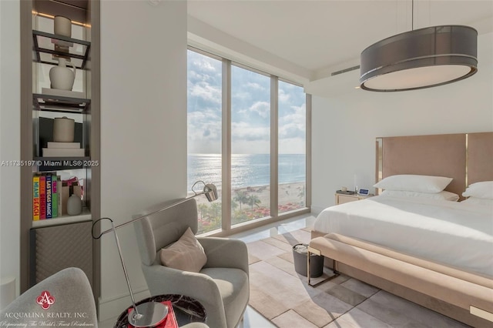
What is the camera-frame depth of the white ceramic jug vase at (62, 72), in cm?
173.7
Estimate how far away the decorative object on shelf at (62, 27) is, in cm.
174.0
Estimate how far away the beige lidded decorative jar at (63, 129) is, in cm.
176.2
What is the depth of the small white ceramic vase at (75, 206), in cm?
179.8
